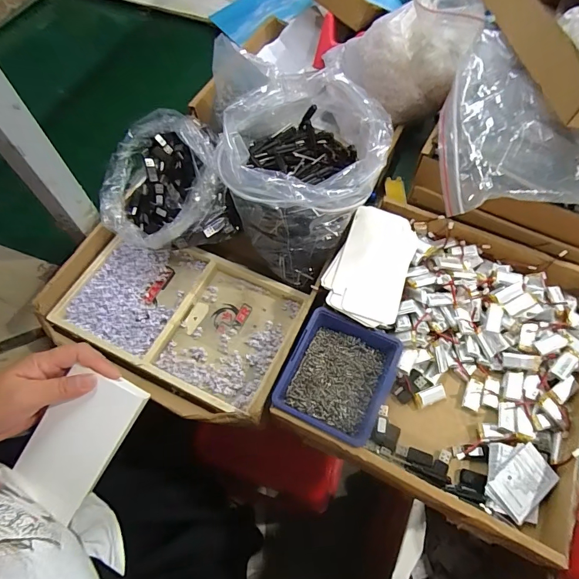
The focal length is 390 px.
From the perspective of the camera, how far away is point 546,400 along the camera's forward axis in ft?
1.591

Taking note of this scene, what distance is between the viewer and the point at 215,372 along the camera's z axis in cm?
53.2

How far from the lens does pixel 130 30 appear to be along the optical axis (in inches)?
42.79

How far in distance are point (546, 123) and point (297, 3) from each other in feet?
2.467

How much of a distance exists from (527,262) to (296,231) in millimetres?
351

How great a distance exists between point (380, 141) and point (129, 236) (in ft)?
1.236

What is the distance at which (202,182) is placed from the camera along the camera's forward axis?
1.884 feet

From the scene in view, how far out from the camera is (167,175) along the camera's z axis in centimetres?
64.9

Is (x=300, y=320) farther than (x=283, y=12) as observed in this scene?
No

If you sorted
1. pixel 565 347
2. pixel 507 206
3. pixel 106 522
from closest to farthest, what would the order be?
pixel 106 522, pixel 565 347, pixel 507 206

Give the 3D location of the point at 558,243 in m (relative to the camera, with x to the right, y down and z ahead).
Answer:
(0.392, -0.066, 0.564)

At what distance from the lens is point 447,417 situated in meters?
0.506

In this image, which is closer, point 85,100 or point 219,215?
point 219,215

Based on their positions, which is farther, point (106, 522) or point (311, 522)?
point (311, 522)

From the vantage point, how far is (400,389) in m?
0.510

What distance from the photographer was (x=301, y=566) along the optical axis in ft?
3.598

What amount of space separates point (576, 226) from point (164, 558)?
0.684 m

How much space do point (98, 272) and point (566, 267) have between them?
2.235ft

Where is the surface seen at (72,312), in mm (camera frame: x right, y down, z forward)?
(-313, 34, 567)

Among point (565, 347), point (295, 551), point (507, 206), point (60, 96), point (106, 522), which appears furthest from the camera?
point (295, 551)

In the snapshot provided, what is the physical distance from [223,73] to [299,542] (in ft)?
3.931

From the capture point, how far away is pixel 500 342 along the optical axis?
524mm

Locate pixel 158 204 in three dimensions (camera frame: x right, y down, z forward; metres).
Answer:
(-0.212, -0.137, 0.637)
